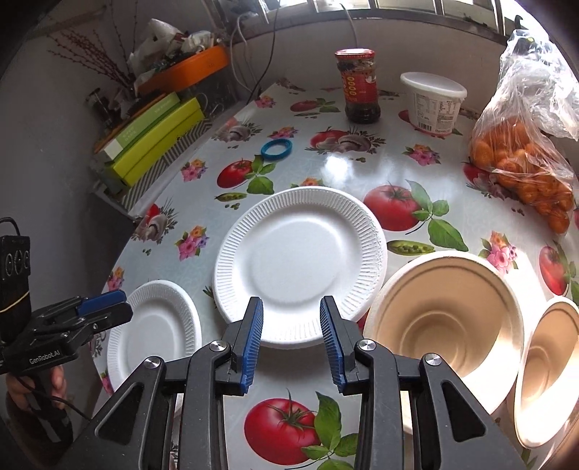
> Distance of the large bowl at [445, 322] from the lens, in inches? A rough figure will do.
6 inches
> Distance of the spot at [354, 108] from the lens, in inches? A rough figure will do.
13 inches
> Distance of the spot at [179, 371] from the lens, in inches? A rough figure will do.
3 inches
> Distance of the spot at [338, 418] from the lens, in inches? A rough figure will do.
5 inches
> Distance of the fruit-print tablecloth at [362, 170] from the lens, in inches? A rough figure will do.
11 inches
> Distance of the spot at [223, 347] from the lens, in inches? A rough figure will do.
3 inches
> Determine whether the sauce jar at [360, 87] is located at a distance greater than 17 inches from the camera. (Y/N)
N
